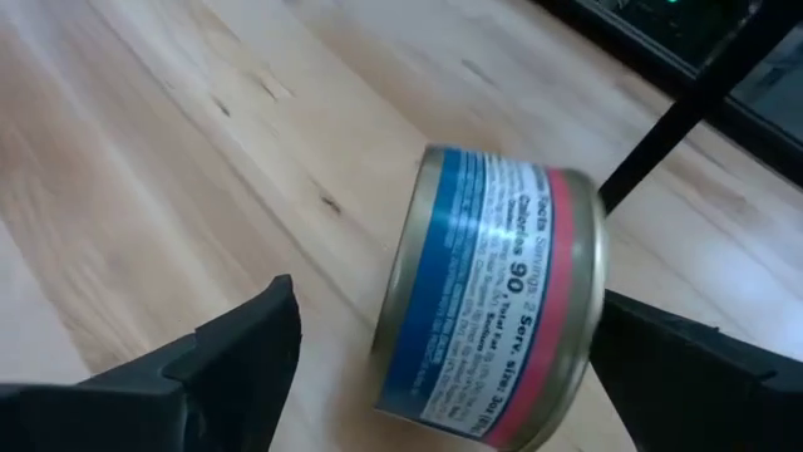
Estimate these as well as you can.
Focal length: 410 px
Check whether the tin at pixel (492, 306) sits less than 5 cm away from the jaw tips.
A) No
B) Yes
B
